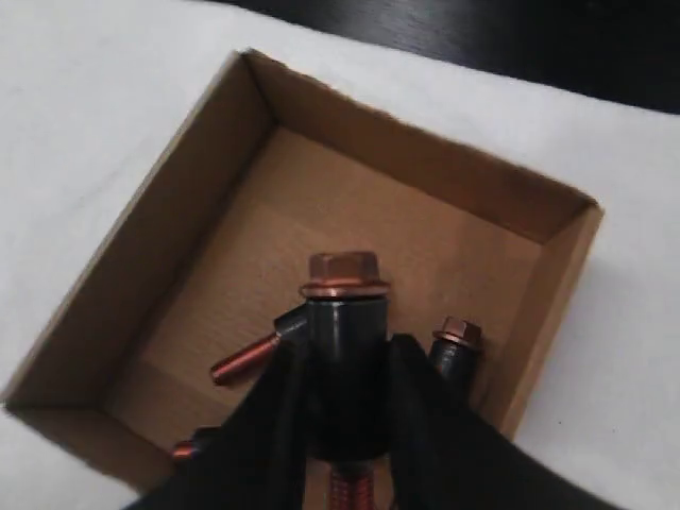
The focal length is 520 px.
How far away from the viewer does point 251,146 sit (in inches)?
9.78

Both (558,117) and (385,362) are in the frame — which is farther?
(558,117)

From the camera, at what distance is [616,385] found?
211 millimetres

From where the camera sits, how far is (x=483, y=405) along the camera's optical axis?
20.7 centimetres

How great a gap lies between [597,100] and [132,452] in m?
0.262

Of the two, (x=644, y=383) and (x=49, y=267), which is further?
(x=49, y=267)

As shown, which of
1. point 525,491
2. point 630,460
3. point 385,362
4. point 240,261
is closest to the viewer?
point 525,491

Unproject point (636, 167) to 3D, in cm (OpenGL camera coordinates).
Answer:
(13.7, 3.1, -24.6)

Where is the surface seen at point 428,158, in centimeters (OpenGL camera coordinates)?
(3.5, 3.0, -21.3)

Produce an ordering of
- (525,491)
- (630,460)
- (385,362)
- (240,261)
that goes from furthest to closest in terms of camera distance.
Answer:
(240,261)
(630,460)
(385,362)
(525,491)

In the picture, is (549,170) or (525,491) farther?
(549,170)

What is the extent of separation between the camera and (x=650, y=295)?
0.732 feet

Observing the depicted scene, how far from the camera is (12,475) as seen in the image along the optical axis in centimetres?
21.9

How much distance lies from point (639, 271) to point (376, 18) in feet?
0.617

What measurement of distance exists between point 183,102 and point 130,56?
5.0cm

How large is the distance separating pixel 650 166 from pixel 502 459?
21.8 centimetres

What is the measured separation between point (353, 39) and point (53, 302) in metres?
0.204

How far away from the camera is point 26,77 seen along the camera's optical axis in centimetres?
30.5

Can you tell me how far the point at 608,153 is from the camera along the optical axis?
9.85 inches

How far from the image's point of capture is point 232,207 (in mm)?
252

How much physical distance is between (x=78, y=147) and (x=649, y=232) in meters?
0.286

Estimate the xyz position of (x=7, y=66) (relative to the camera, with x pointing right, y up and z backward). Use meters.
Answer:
(-0.198, 0.098, -0.309)

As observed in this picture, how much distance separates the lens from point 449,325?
0.214 metres
